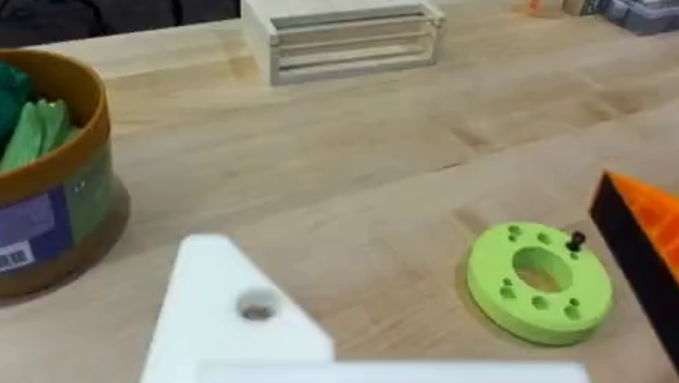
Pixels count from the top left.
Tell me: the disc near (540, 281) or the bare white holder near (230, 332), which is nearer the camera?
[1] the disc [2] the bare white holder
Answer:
[2] the bare white holder
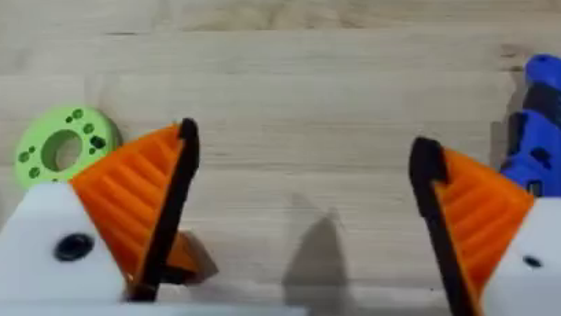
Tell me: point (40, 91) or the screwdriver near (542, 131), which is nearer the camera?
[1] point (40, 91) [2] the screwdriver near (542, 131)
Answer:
[2] the screwdriver near (542, 131)
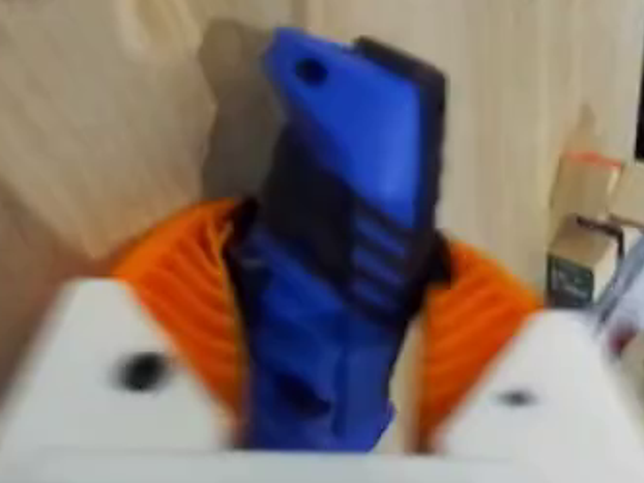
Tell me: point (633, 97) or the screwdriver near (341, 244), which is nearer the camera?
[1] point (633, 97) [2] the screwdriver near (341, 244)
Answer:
[2] the screwdriver near (341, 244)
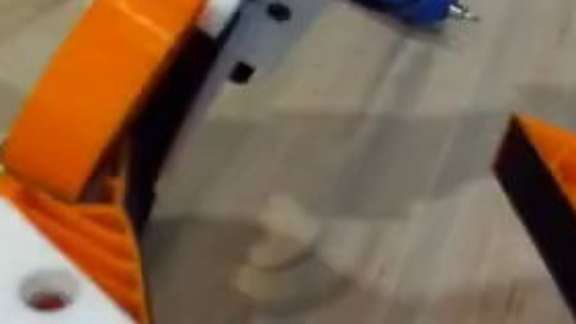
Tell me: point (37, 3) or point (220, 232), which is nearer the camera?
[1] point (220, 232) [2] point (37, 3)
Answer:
[1] point (220, 232)
